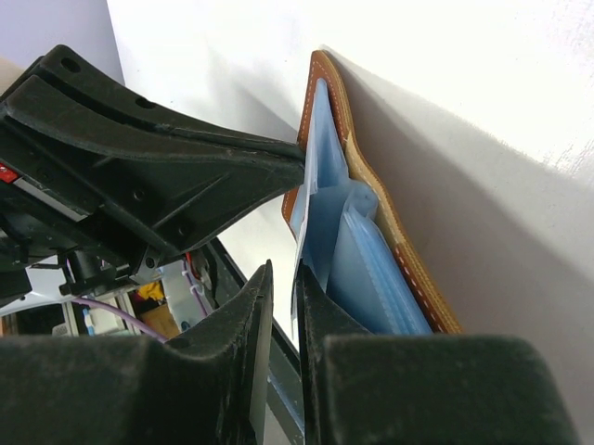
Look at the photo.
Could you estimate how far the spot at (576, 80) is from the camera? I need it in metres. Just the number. 0.082
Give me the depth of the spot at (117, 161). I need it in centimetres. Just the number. 16.4
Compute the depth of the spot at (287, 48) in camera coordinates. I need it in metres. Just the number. 0.173
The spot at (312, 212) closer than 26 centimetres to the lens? yes
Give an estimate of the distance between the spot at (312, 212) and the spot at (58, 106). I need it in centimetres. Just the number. 11.1
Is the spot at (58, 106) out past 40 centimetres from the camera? no
